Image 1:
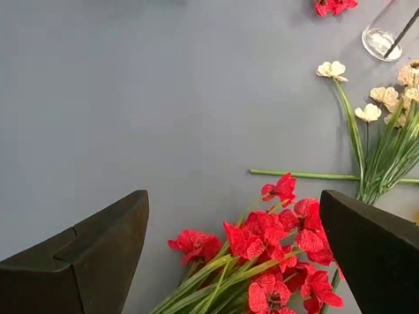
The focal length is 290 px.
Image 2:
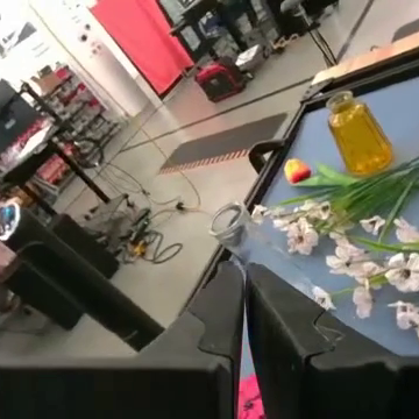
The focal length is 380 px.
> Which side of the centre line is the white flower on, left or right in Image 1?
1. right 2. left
1
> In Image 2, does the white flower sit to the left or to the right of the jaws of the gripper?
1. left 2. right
2
